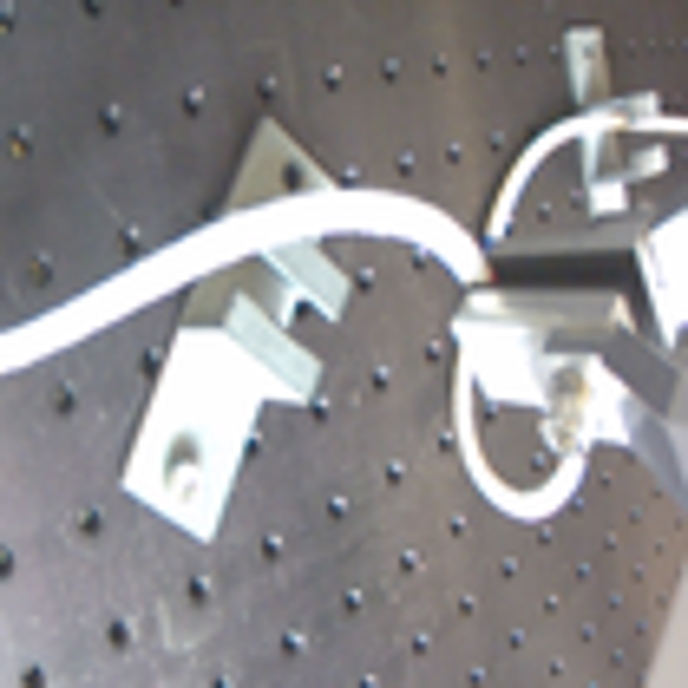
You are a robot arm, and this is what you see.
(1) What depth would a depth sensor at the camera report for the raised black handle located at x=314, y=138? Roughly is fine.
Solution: I can't answer that: there isn't a raised black handle in the photo.
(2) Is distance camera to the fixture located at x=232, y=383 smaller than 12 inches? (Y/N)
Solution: Y
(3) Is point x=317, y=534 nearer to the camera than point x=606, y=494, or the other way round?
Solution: point x=317, y=534
